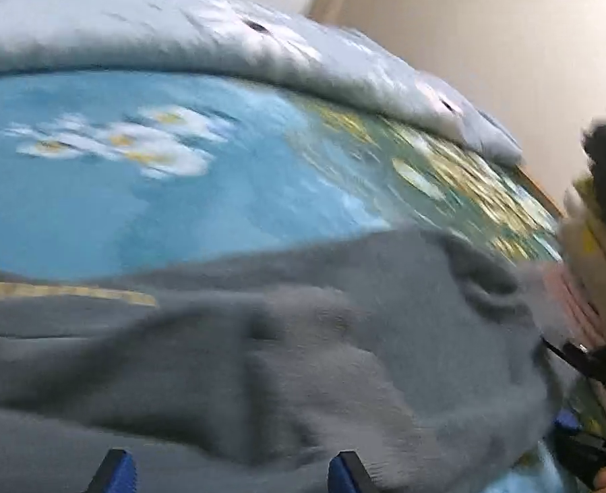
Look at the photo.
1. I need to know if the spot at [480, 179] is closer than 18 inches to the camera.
no
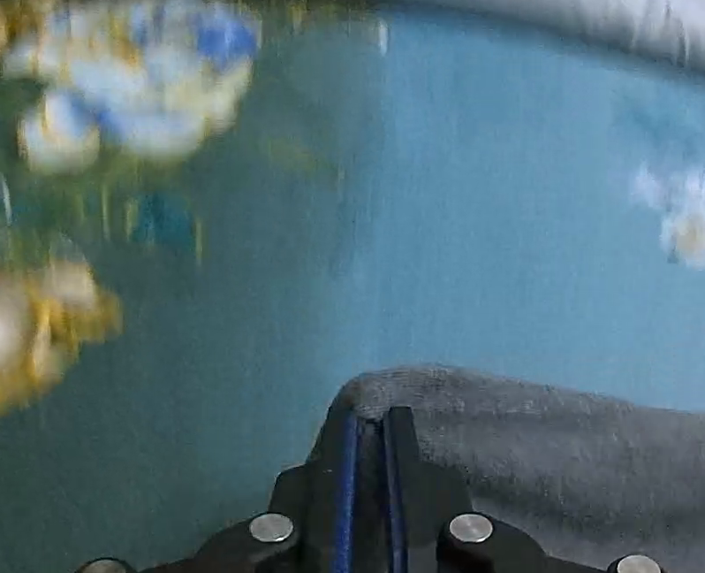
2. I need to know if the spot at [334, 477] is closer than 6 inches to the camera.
yes
